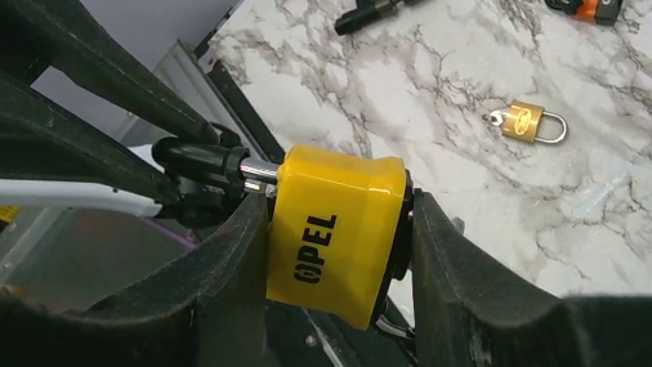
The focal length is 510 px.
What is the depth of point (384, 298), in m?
0.143
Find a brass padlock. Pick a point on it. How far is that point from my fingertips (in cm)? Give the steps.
Where the fingertips would meet: at (346, 203), depth ≈ 14.9 cm
Brass padlock: at (519, 121), depth ≈ 48.5 cm
Forward = object depth - fingertip depth = 48.5 - 14.9 = 33.6 cm
Right of the fingertips ≈ 15.3 cm
Down from the fingertips ≈ -3.4 cm
Total distance = sqrt(forward^2 + right^2 + down^2) = sqrt(33.6^2 + 15.3^2 + (-3.4)^2) = 37.1 cm
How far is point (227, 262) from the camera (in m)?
0.093
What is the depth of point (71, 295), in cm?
73.8
